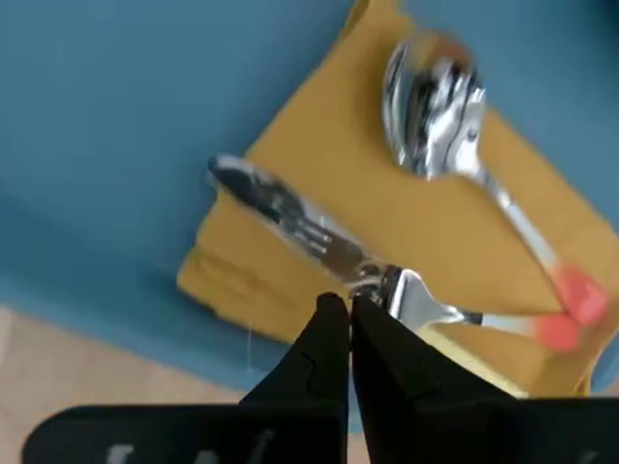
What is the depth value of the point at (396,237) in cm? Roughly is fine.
17

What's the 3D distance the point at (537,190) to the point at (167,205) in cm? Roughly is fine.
16

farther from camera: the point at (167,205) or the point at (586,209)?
point at (586,209)

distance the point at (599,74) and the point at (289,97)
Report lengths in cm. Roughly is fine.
15

